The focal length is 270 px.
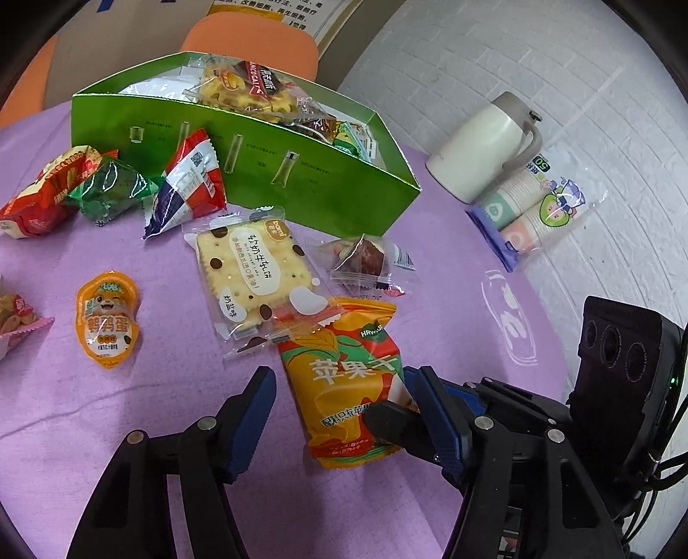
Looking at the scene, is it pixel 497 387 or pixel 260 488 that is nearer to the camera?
pixel 260 488

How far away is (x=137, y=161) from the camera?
0.395 ft

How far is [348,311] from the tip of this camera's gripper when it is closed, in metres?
0.034

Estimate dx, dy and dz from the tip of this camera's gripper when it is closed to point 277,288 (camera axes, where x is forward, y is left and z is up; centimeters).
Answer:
(0.5, 3.6, 4.2)

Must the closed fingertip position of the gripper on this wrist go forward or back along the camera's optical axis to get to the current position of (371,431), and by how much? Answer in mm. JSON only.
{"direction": "back", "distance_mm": 21}

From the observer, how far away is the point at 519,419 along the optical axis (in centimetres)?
12.0

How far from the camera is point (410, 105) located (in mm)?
585

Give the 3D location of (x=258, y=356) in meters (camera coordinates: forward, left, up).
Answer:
(0.126, 0.044, -0.027)

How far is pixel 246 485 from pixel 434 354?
15.7 cm

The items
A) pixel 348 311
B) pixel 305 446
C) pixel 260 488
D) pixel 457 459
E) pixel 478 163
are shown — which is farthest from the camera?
pixel 478 163

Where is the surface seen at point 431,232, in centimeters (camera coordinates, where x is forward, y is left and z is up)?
(30.4, -10.5, 8.5)

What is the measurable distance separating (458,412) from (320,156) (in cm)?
15.2

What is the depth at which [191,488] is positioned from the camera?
1.77 inches

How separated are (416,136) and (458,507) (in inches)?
30.07

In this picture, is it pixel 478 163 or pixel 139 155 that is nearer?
pixel 139 155

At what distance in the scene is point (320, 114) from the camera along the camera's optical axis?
0.543 feet

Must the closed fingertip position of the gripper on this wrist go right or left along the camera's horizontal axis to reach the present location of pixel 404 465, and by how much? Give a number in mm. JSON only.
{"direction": "right", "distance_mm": 35}

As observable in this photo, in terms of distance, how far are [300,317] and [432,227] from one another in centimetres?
24.7

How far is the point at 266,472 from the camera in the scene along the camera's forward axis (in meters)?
0.098

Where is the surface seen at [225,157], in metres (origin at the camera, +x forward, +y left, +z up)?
(0.136, 0.075, 0.091)

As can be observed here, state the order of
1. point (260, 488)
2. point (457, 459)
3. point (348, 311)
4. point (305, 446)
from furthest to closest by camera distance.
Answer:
point (348, 311) → point (305, 446) → point (260, 488) → point (457, 459)

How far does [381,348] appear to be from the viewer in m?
0.134

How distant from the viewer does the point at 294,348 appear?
0.128 meters

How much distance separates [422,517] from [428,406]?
95 mm

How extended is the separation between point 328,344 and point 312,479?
0.068 metres

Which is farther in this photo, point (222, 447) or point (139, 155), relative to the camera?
point (139, 155)

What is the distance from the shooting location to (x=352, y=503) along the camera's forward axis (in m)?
0.106
